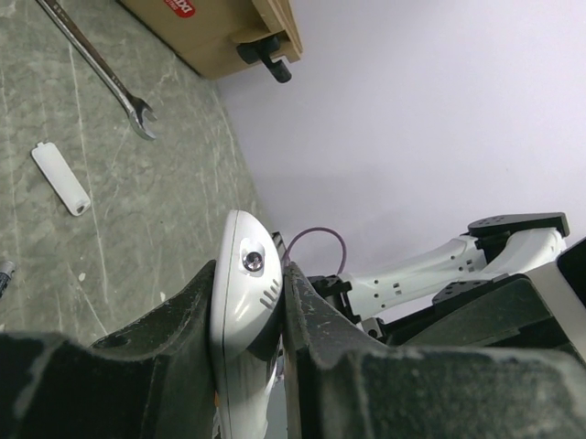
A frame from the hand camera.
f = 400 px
camera to the spot at x=444, y=114 distance pls
(in cm)
Approximately 73.4 centimeters.
What's the range from the camera to the remote control at x=240, y=306? (in cm)
It's roughly 10.4 centimeters from the lens.
Which is the closer of the two, the spot at x=508, y=153 or the spot at x=120, y=255?
The spot at x=120, y=255 is the nearer one.
How far back from the lens is the spot at x=530, y=179? (in cm)
Around 74.8 centimeters.
Q: distance between the remote control at x=240, y=306 and the spot at x=444, y=114? (in cm)
approx 72.6 centimeters
distance from camera to the spot at x=175, y=251? (in cm)
Around 44.9 centimeters.
